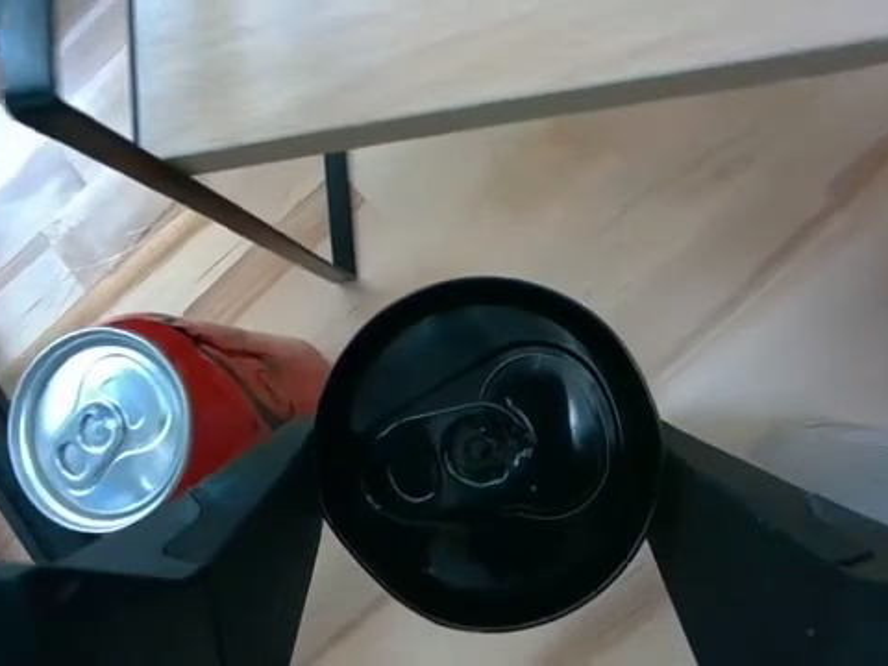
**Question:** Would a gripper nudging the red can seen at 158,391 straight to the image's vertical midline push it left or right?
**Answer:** right

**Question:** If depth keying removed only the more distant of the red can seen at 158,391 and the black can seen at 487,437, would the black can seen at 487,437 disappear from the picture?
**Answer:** no

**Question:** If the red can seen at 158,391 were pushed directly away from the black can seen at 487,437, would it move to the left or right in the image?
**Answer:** left

